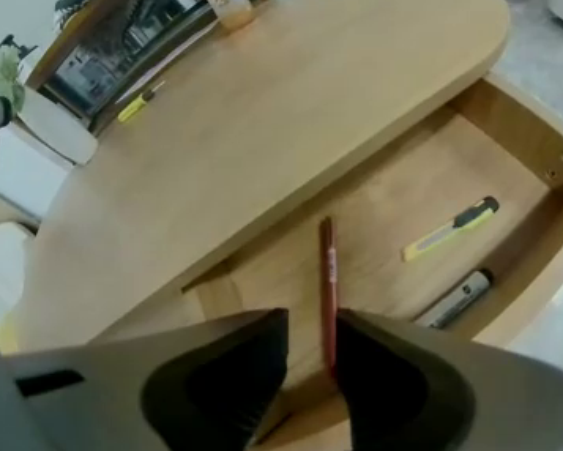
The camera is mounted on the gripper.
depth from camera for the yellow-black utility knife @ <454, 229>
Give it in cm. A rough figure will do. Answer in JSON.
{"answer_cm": 18}
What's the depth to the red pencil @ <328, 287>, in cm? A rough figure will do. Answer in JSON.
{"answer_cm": 21}
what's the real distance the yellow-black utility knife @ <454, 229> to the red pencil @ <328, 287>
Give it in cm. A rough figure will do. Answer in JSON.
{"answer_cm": 13}
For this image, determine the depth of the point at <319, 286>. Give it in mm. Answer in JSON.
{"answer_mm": 222}
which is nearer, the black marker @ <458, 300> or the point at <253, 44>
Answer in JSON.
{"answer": "black marker @ <458, 300>"}
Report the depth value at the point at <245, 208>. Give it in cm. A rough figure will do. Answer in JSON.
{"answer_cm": 16}
